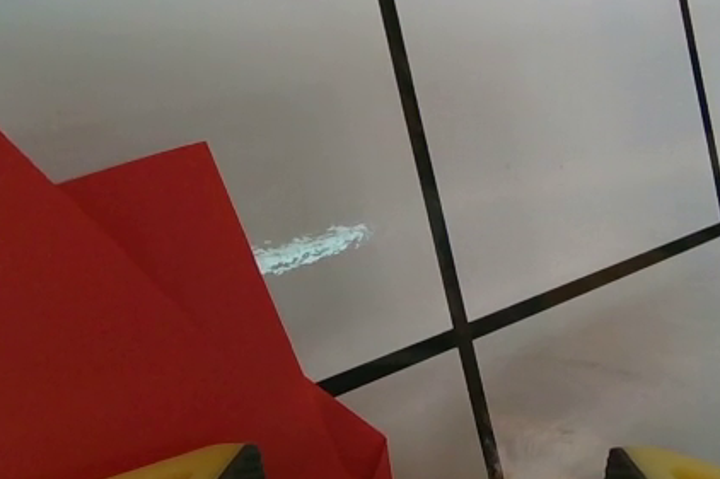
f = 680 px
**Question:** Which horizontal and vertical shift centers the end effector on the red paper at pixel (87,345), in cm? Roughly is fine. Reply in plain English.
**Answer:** 5 cm to the left and 1 cm up in the gripper's own frame.

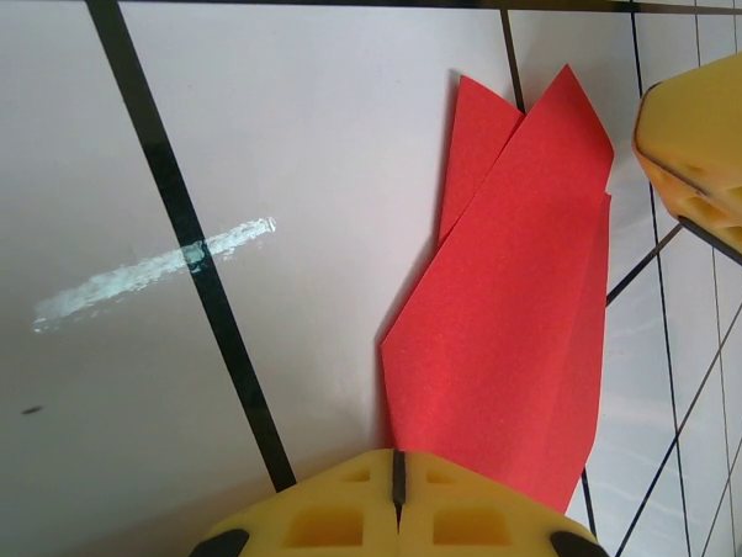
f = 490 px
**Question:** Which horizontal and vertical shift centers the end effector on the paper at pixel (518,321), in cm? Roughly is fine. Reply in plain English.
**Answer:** 3 cm to the right and 1 cm up in the gripper's own frame.

